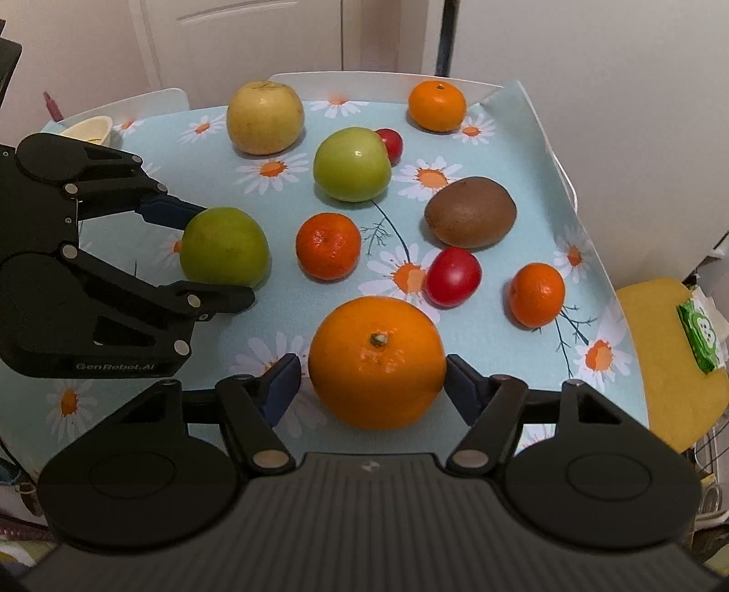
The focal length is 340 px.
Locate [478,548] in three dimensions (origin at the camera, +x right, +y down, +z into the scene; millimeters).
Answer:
(15, 38, 35)

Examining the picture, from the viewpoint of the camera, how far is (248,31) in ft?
3.07

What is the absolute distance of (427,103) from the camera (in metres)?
0.29

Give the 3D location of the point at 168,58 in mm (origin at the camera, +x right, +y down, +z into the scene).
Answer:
(-802, -890, 974)

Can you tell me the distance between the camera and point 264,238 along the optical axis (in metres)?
0.19

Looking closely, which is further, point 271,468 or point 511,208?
point 511,208

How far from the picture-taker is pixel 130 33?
80.8 cm

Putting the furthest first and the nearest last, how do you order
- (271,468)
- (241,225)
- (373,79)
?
(373,79), (241,225), (271,468)

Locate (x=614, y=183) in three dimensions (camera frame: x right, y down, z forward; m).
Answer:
(0.460, -0.178, 0.494)

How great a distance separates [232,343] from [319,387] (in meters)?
0.08

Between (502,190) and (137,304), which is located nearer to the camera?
(137,304)

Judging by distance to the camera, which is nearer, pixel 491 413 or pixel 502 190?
pixel 491 413

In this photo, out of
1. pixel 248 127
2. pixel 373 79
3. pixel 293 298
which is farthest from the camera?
pixel 373 79

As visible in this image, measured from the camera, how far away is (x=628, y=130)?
395 mm

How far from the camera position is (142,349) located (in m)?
0.10

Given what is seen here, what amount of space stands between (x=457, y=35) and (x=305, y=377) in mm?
410

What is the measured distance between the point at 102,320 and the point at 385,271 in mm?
161

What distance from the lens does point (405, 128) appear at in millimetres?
317

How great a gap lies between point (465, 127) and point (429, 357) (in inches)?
11.35

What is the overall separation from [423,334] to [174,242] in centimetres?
20.0

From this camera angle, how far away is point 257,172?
27.1 centimetres

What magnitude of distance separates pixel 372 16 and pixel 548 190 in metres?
1.06

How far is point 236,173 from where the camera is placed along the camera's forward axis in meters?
0.27
